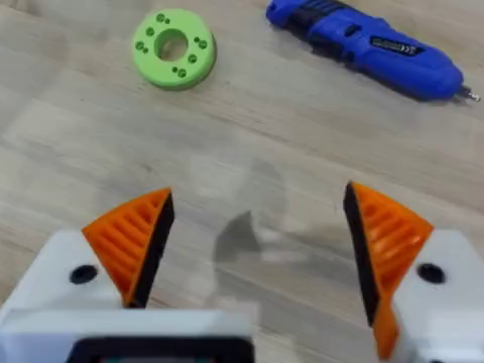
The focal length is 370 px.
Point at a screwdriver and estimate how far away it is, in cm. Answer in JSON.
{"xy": [350, 36], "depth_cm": 36.6}
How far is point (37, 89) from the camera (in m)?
0.428
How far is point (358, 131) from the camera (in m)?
0.390
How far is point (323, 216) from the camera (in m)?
0.382
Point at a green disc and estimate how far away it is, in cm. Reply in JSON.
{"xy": [171, 23], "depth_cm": 40.3}
